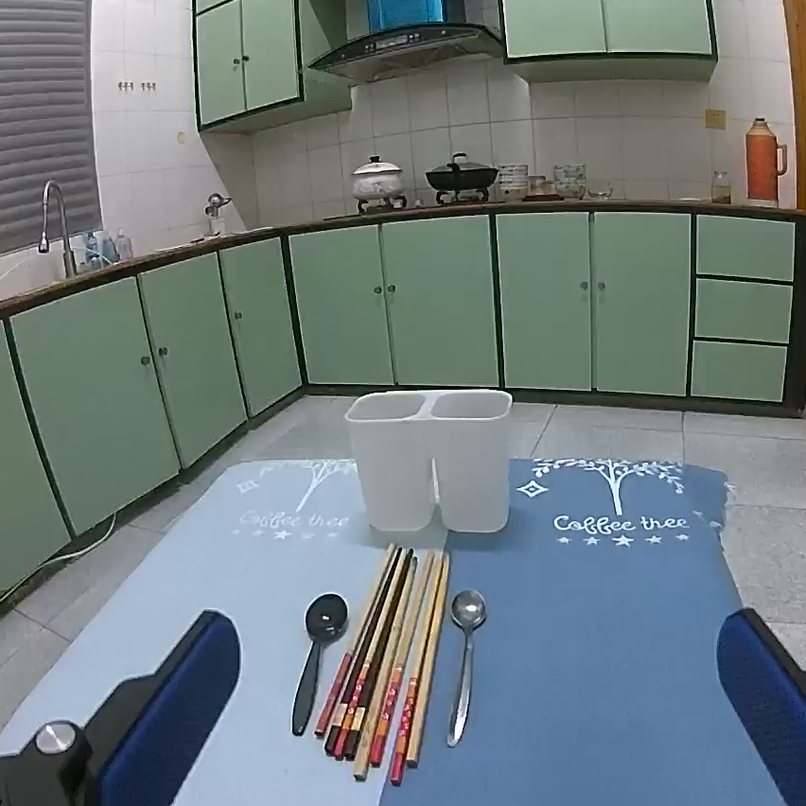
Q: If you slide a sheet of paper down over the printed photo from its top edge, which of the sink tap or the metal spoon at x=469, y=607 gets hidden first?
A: the sink tap
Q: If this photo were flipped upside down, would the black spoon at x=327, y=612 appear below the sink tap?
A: no
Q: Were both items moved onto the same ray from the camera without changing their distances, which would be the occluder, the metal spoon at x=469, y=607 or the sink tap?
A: the metal spoon
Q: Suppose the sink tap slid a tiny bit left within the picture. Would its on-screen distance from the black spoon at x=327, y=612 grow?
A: yes
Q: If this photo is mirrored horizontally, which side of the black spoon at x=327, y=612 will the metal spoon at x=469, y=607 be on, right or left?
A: left
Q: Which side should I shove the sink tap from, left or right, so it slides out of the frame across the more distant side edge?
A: left
